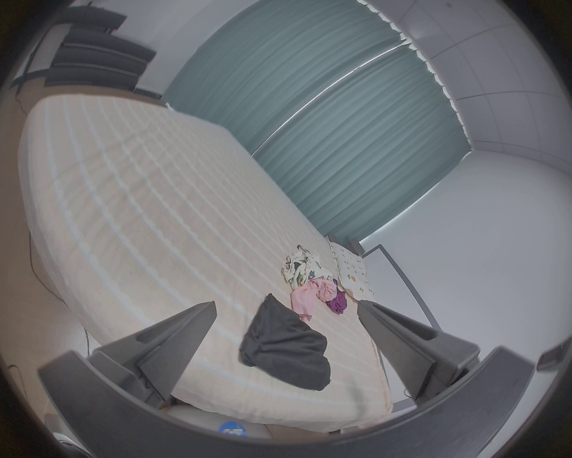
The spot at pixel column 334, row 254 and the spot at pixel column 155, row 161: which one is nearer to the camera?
spot at pixel column 155, row 161
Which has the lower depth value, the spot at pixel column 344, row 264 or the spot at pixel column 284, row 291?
spot at pixel column 284, row 291
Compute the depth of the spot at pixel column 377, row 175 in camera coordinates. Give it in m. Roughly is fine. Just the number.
1.6
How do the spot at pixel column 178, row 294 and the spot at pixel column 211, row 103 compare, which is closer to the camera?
spot at pixel column 178, row 294
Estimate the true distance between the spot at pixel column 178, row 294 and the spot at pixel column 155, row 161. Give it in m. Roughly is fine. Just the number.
0.4
